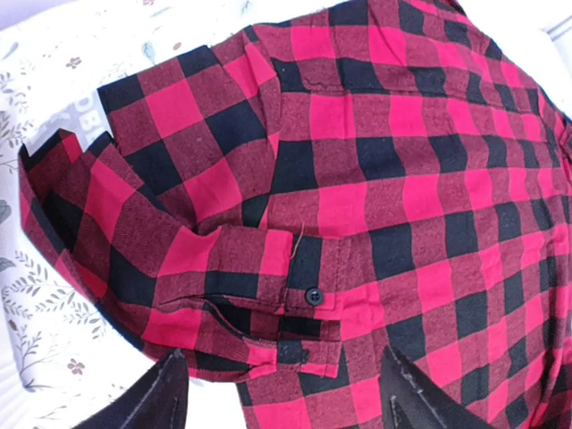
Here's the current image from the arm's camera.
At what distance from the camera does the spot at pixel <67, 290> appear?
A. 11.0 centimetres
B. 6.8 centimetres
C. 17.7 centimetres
C.

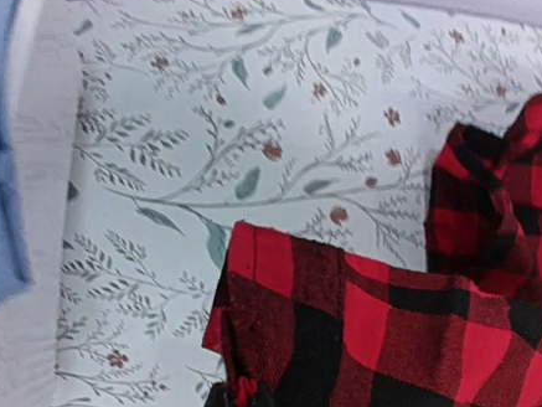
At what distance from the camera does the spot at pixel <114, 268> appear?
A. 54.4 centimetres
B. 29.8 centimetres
B.

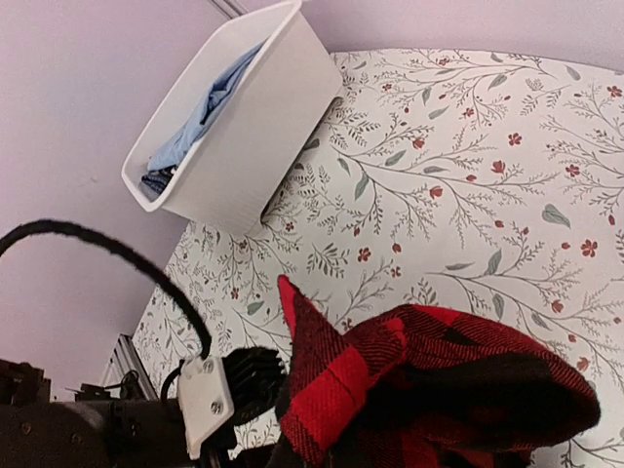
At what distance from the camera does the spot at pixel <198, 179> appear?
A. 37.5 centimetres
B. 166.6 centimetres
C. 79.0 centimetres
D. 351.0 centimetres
A.

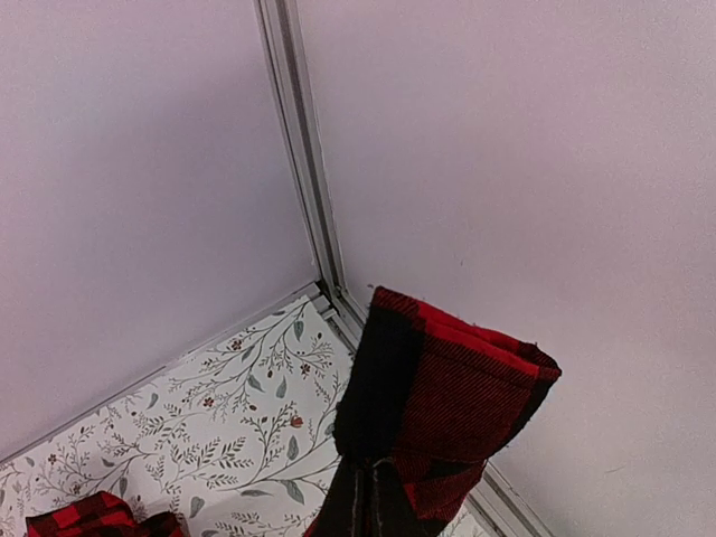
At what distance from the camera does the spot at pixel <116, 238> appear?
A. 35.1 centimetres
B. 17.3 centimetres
A.

